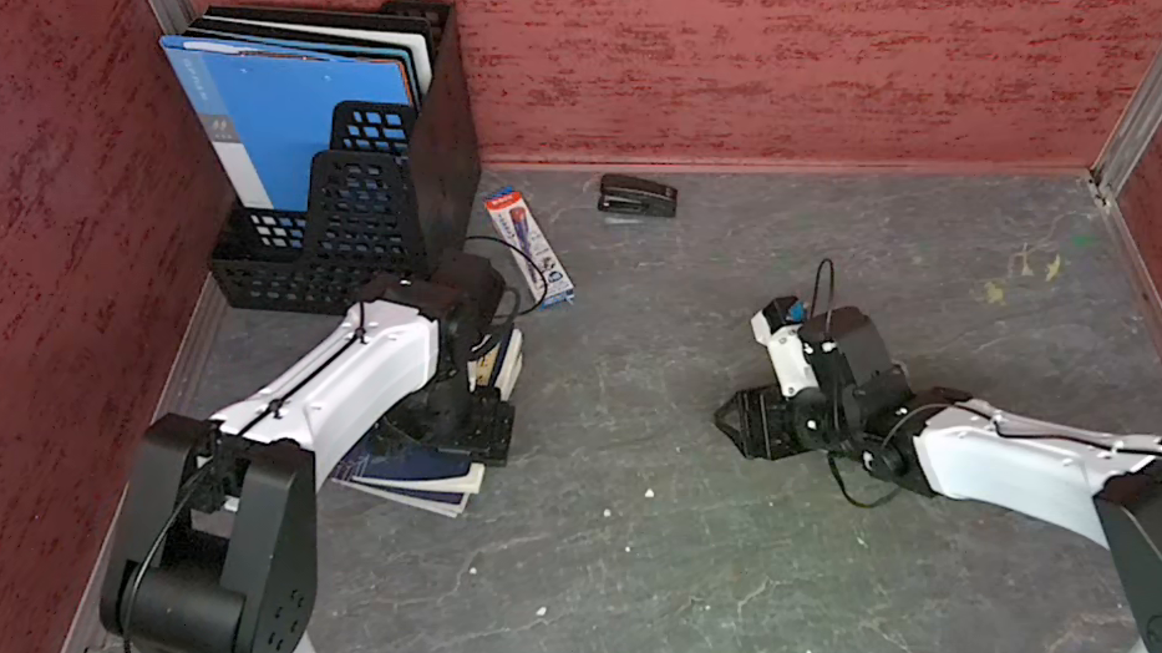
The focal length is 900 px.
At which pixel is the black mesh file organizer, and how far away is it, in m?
(399, 183), 0.882 m
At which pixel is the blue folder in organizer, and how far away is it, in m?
(268, 112), 0.940 m
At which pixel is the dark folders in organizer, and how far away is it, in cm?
(288, 28), 92.6 cm
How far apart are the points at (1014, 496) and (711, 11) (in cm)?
66.4
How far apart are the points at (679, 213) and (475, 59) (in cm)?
32.7
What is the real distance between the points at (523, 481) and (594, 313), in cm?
22.9
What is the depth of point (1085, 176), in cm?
126.1
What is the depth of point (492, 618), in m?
0.86
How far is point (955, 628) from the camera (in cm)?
86.0
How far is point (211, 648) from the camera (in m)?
0.47
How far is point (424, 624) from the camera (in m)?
0.85
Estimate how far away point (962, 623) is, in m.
0.86
